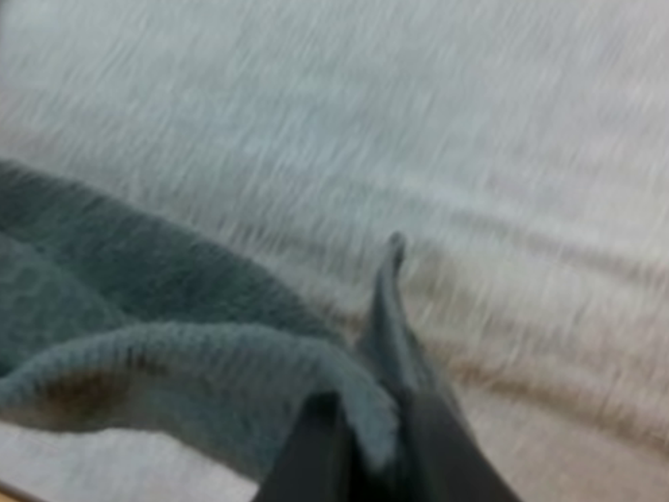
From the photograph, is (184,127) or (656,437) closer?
(656,437)

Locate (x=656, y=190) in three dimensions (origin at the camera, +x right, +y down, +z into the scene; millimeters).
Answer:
(154, -29, 397)

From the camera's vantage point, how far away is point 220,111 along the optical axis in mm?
463

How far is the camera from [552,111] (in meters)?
0.42

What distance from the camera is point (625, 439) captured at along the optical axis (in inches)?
15.01

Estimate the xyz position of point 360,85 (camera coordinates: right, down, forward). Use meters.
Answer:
(0.014, -0.089, 0.444)

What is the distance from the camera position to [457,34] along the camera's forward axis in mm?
435

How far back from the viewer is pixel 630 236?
0.40 meters

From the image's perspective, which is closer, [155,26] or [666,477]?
[666,477]

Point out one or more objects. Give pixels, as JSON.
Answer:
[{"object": "towel", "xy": [91, 323]}]

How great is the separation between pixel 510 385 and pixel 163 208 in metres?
0.21

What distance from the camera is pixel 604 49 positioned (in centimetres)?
41.4

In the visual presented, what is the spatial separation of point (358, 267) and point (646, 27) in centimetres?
18.6

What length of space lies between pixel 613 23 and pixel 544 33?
3.3 centimetres

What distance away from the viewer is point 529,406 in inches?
15.53

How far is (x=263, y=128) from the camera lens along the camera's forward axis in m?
0.46

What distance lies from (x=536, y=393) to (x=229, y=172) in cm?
20.0

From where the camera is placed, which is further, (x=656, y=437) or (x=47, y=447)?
(x=47, y=447)
